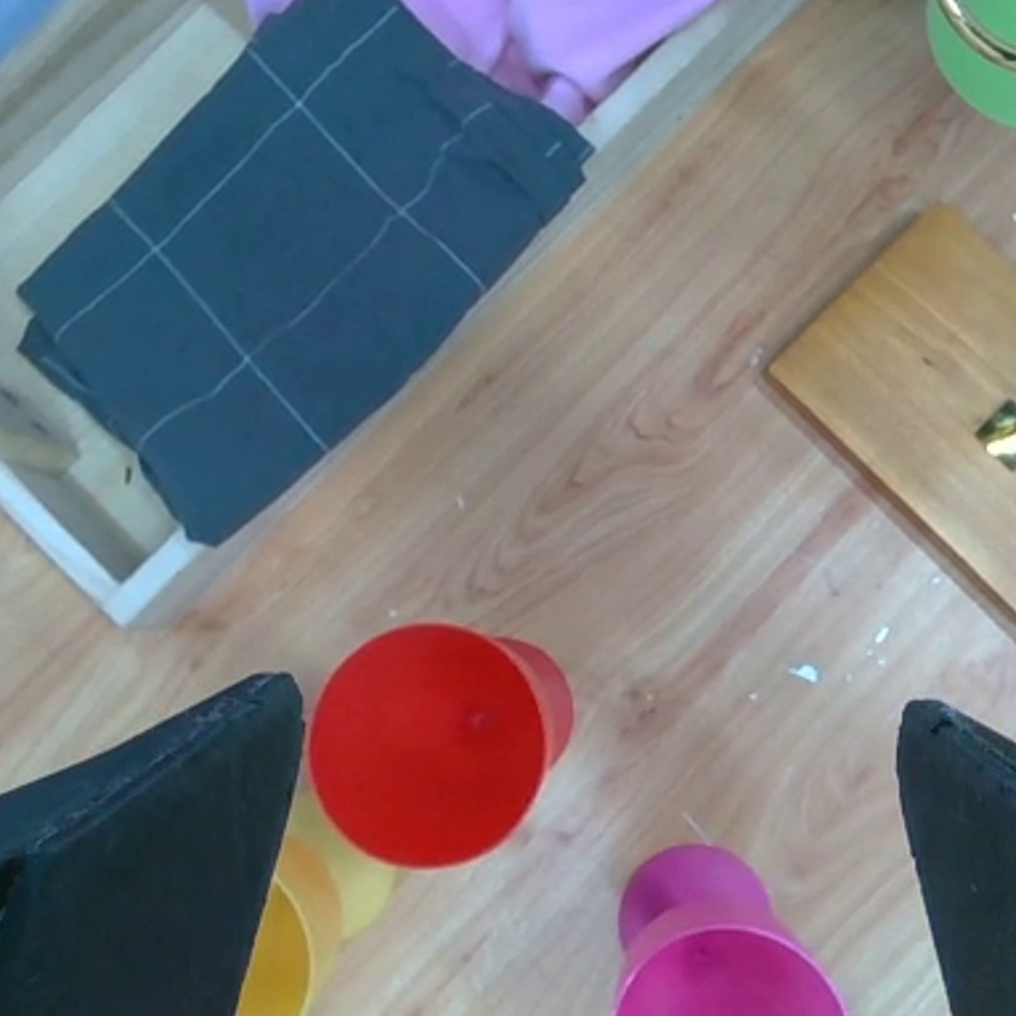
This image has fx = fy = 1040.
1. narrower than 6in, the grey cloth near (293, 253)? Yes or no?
no
